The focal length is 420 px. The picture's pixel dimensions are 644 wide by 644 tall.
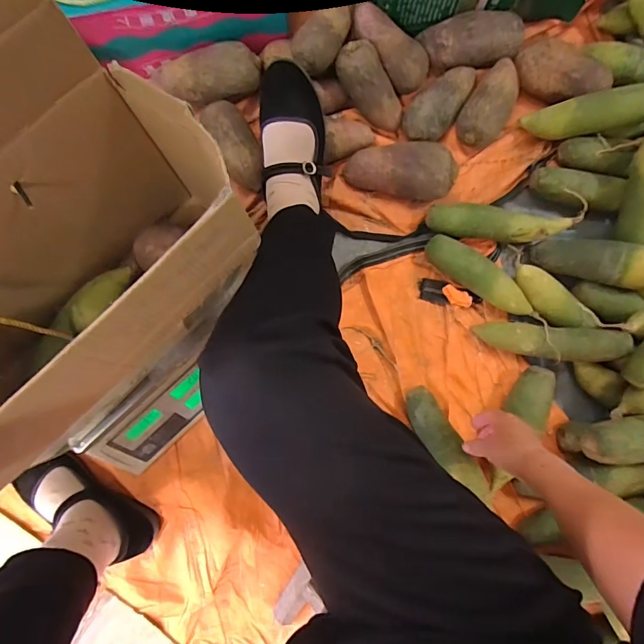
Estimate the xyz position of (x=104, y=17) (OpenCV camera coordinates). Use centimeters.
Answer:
(-29.6, -41.5, 57.2)

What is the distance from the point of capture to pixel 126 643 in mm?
625

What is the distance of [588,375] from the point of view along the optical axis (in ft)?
2.11

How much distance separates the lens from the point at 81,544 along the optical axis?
54.1cm

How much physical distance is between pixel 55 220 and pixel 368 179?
0.43 metres

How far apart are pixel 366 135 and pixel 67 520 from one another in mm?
692

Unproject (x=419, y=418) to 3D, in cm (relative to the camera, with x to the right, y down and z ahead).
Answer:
(14.4, 14.3, 61.9)

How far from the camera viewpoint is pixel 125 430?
589 millimetres

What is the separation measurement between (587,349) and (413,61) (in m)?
0.51

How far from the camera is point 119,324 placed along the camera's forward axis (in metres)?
0.31

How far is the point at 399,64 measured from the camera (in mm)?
647

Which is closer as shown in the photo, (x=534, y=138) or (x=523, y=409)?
(x=523, y=409)

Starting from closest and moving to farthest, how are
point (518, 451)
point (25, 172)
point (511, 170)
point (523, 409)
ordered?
point (25, 172)
point (518, 451)
point (523, 409)
point (511, 170)

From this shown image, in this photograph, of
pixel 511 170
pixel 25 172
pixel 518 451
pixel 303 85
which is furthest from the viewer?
pixel 511 170

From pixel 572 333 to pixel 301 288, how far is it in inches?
18.02

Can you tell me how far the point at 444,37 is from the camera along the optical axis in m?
0.66

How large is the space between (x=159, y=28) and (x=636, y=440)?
0.87 m

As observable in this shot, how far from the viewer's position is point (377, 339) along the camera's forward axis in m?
0.66

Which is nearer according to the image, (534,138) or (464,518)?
(464,518)

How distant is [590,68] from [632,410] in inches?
20.50

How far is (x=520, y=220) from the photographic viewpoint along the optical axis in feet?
2.16

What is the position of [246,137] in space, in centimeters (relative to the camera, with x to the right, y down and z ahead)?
(-11.2, -27.6, 62.7)

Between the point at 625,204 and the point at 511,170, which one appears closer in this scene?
the point at 625,204
